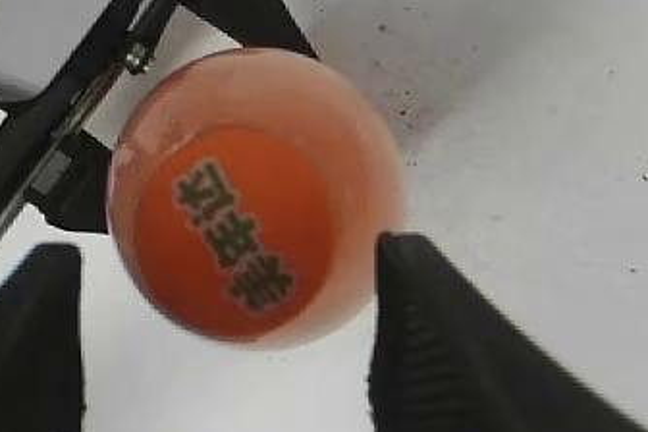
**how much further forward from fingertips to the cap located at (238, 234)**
13 mm

